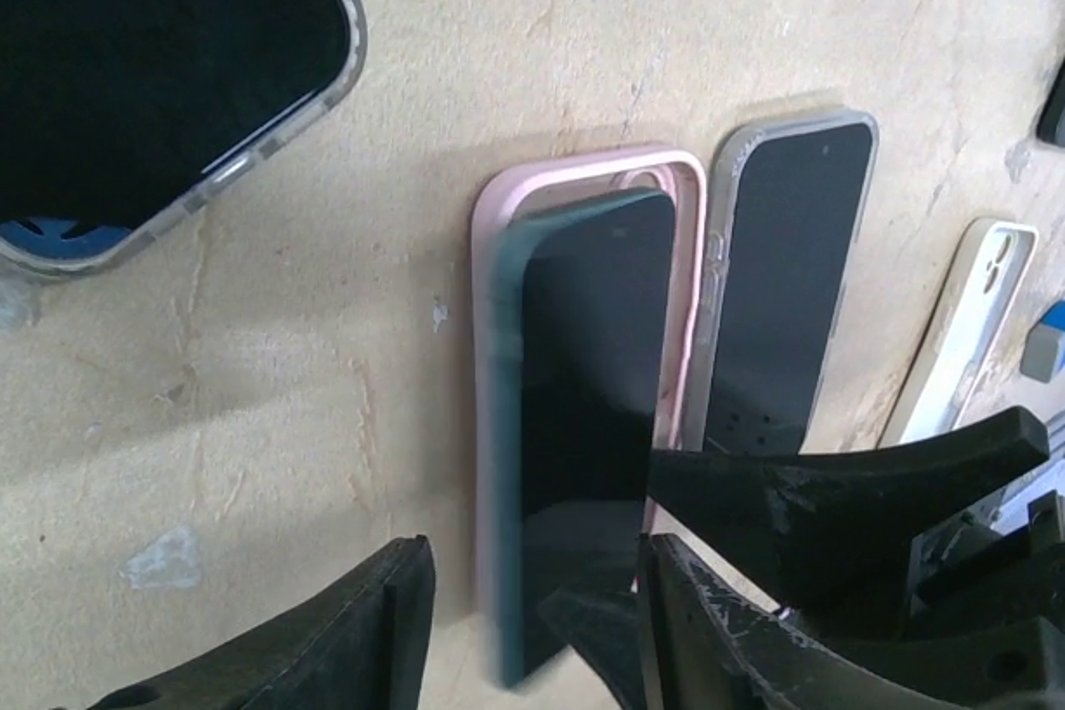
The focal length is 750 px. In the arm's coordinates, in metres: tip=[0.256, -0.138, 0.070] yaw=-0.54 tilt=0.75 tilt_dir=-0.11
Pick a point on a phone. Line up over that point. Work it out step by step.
Phone: pixel (66, 117)
Where the gripper would land: (384, 421)
Gap right in the picture ≈ -0.050 m
Gap up in the picture ≈ 0.079 m
Picture right, in the arm's axes = (cos(yaw), sin(yaw)) = (cos(-0.54), sin(-0.54)) = (0.858, -0.514)
Picture up, in the arm's axes = (-sin(yaw), cos(yaw)) = (0.514, 0.858)
Move = gap right * picture right + gap up * picture up = -0.050 * (0.858, -0.514) + 0.079 * (0.514, 0.858) = (-0.002, 0.093) m
New position = tip + move = (0.256, -0.138) + (-0.002, 0.093) = (0.254, -0.045) m
Distance to move = sqrt((-0.002)^2 + 0.093^2) = 0.093 m
Lined up already (within 0.02 m)? 0.093 >= 0.02, so no
